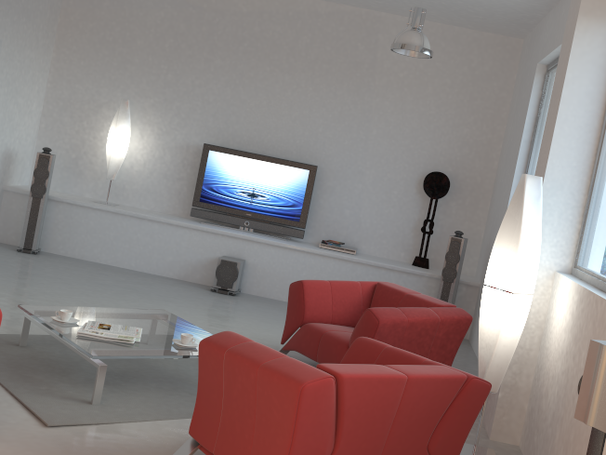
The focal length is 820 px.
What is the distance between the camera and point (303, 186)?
9.62 metres

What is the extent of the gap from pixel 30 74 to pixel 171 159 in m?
1.85

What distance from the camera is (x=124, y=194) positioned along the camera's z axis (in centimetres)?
1011

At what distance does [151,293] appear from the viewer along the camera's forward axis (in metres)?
8.36

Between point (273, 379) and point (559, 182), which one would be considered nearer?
point (273, 379)

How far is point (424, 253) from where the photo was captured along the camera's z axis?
9.53 meters

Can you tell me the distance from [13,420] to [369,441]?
6.18ft

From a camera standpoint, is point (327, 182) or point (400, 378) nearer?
point (400, 378)

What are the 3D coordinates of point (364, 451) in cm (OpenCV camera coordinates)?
(28, 101, 373)

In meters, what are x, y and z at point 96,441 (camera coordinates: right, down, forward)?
(-1.04, 1.07, 4.26)

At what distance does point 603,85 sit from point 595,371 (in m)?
2.71

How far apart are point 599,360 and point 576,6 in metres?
3.06

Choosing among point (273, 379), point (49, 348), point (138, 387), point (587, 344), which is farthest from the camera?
point (49, 348)

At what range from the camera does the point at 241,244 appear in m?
9.38

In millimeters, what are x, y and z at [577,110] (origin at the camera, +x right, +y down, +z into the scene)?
(1812, -773, 5319)

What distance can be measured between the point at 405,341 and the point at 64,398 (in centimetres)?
232

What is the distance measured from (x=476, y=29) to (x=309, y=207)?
113 inches

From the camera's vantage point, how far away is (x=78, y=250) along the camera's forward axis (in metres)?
9.59

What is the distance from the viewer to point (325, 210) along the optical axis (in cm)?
985

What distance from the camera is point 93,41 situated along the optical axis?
33.0 ft

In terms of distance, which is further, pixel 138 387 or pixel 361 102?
pixel 361 102

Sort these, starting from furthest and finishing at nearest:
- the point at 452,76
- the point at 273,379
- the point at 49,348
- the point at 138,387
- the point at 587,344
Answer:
1. the point at 452,76
2. the point at 49,348
3. the point at 138,387
4. the point at 587,344
5. the point at 273,379

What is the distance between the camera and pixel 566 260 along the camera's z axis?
538cm
